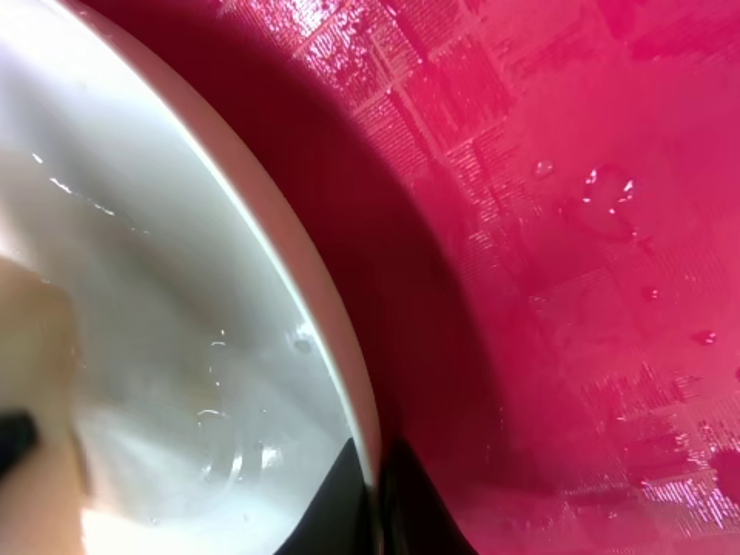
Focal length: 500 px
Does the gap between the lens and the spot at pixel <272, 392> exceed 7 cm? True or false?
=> true
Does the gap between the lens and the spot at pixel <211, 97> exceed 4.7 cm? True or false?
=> true
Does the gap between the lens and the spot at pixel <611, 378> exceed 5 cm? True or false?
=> true
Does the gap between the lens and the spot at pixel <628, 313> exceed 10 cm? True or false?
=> false
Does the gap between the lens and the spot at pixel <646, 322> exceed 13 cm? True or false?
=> false
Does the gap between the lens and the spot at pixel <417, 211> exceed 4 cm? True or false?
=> true
